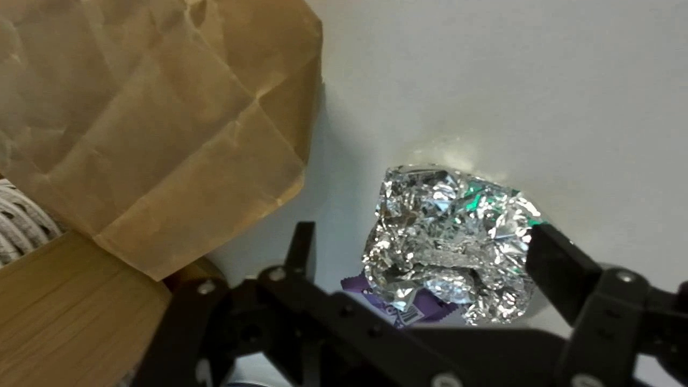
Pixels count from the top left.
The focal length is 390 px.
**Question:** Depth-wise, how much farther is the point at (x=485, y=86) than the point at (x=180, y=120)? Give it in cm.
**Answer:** 2.7 cm

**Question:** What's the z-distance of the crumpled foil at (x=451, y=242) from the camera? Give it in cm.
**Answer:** 21.1 cm

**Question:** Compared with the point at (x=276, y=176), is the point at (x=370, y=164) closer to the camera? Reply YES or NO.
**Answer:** NO

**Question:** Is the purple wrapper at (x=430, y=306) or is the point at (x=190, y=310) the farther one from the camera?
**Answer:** the purple wrapper at (x=430, y=306)

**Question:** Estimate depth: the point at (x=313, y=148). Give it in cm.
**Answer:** 24.0 cm

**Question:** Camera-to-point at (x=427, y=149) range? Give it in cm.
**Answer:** 22.0 cm

